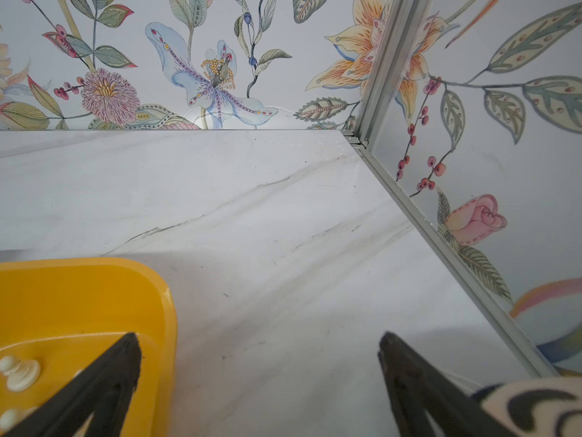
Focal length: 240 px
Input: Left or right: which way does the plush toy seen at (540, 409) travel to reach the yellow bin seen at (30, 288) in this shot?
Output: left
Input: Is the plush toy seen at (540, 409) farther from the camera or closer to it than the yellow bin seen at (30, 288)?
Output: closer
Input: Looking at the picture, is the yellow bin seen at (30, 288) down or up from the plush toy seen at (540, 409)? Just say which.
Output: up
